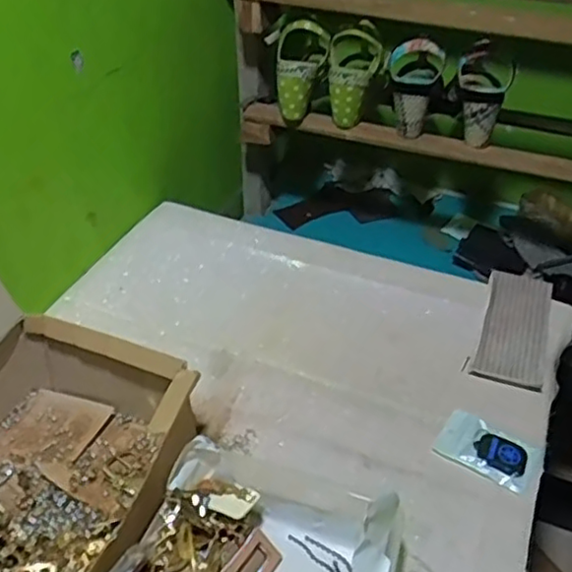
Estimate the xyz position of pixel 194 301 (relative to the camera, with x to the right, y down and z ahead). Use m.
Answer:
(-0.116, 0.020, 0.844)

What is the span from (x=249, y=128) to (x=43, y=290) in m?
0.432

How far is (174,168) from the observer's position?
103.4 centimetres

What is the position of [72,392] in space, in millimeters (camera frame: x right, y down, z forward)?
(-231, 115, 730)

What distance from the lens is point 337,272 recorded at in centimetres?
88.6

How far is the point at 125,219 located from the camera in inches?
37.20

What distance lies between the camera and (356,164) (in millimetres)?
1331

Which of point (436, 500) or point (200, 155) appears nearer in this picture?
point (436, 500)

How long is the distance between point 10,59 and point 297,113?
1.419ft

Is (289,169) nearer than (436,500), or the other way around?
(436,500)

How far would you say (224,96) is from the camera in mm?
1109

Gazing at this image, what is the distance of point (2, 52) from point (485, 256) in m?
0.769

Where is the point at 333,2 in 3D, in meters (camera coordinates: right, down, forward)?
(0.067, -0.403, 0.931)

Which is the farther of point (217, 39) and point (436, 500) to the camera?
point (217, 39)

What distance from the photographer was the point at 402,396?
74.4cm

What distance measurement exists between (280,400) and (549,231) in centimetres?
63.6

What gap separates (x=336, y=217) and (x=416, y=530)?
2.383ft

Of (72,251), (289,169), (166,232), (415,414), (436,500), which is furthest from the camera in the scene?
(289,169)

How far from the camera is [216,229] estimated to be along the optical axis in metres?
0.948

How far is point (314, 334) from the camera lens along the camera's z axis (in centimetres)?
79.9

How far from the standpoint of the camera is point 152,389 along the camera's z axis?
26.51 inches

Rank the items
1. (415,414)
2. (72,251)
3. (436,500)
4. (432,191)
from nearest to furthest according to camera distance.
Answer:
(436,500)
(415,414)
(72,251)
(432,191)

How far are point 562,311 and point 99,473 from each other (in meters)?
0.577
